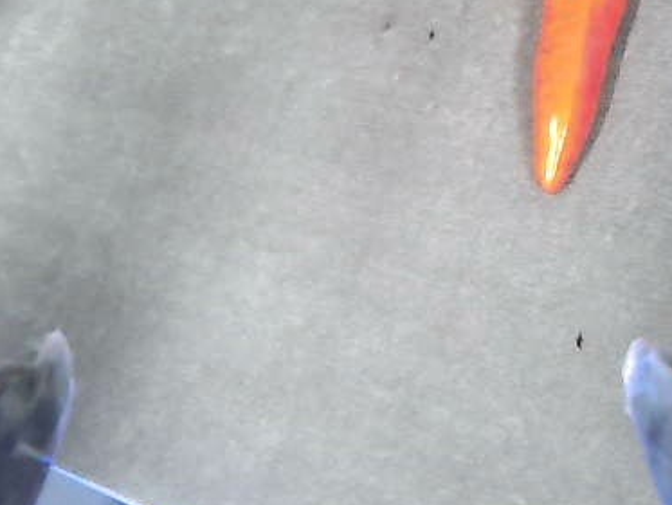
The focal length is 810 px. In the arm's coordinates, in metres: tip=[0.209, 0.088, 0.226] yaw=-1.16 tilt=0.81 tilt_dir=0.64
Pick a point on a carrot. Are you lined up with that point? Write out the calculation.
Carrot: pixel (584, 29)
Spot straight below the gripper: (473, 484)
Gap right in the picture ≈ 0.061 m
Gap up in the picture ≈ 0.180 m
Picture right, in the arm's axes = (cos(yaw), sin(yaw)) = (cos(-1.16), sin(-1.16)) = (0.399, -0.917)
Picture up, in the arm's axes = (-sin(yaw), cos(yaw)) = (0.917, 0.399)
Move = gap right × picture right + gap up × picture up = 0.061 × (0.399, -0.917) + 0.180 × (0.917, 0.399) = (0.189, 0.016) m
Target = tip + move = (0.209, 0.088) + (0.189, 0.016) = (0.398, 0.104) m
Distance to move = √(0.189² + 0.016²) = 0.190 m
Lined up (within 0.02 m)? 0.190 ≥ 0.02, so no
